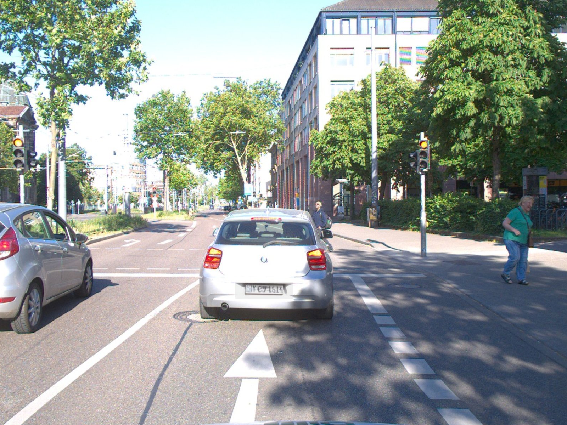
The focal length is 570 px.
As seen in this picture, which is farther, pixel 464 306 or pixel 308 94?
pixel 308 94

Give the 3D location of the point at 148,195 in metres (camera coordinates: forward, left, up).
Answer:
(57.74, 13.63, 1.61)

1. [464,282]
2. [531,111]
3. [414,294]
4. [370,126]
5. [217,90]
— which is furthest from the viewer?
[217,90]

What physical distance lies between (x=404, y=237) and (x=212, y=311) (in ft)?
57.7

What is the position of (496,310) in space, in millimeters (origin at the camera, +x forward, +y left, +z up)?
(8328, -3084, -1352)

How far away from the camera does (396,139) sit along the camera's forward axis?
3757cm

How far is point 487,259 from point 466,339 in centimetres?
942

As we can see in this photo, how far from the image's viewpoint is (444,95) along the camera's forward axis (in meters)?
23.1

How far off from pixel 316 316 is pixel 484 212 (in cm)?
1640

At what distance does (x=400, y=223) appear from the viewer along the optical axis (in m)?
32.3

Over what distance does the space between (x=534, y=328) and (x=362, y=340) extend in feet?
7.38

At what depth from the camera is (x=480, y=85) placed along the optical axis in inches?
876

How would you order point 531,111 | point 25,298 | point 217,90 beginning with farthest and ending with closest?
1. point 217,90
2. point 531,111
3. point 25,298

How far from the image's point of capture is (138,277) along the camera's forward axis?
461 inches

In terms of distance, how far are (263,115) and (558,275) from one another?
6730 cm

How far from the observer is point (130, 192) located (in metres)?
41.9

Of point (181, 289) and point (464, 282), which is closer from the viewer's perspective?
point (181, 289)

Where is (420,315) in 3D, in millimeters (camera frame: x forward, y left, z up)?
(7890, -1890, -1354)

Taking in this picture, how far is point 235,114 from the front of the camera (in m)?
79.4

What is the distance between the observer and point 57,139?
21218 mm

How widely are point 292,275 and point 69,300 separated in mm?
3810

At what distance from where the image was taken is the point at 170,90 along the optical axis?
64137 millimetres

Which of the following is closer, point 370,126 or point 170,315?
point 170,315
